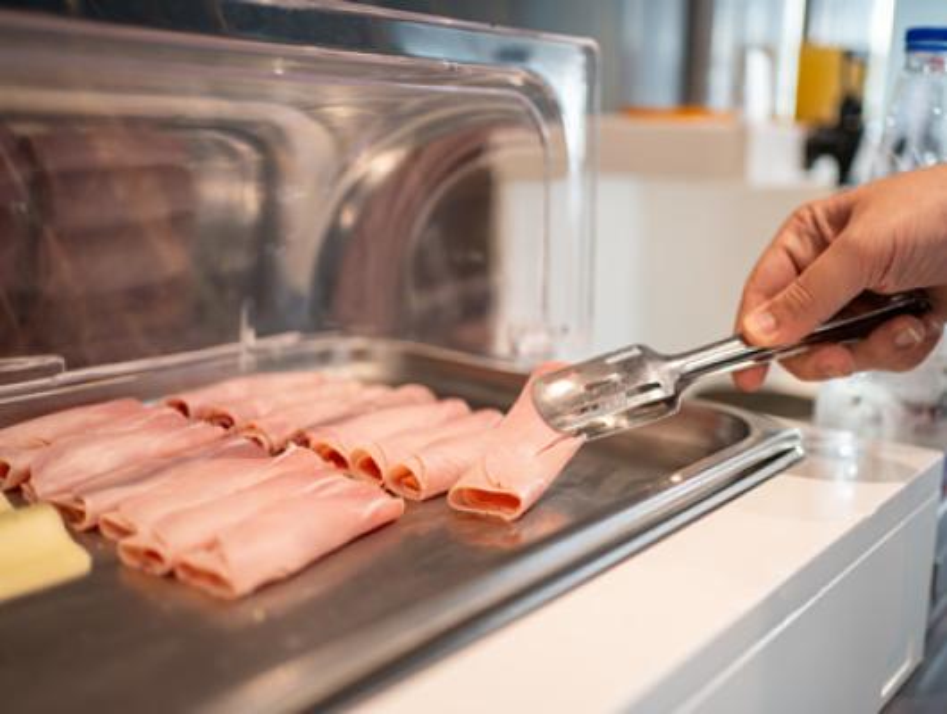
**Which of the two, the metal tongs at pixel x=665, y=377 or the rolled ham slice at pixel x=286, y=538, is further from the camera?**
metal tongs

